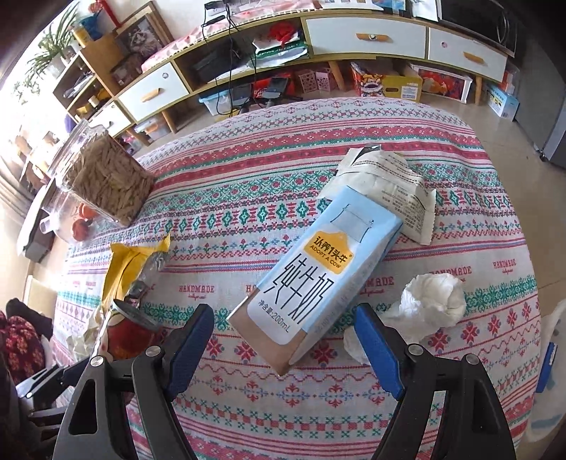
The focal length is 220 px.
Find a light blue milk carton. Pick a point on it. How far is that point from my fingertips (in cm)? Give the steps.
Where the fingertips would meet: at (286, 309), depth ~ 12.9 cm
Light blue milk carton: at (318, 272), depth ~ 12.1 cm
Ahead = object depth - fingertip depth = 12.1 - 12.9 = -0.8 cm
Right of the fingertips ~ 1.8 cm
Down from the fingertips ~ -2.3 cm
Total distance = sqrt(ahead**2 + right**2 + down**2) = sqrt((-0.8)**2 + 1.8**2 + (-2.3)**2) = 3.0 cm
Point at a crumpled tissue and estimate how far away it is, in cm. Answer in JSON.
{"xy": [432, 301], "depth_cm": 10.2}
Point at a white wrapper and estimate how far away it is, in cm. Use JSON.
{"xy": [389, 191], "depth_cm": 14.8}
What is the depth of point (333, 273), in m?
0.118
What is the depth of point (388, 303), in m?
0.136
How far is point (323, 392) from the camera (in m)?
0.123
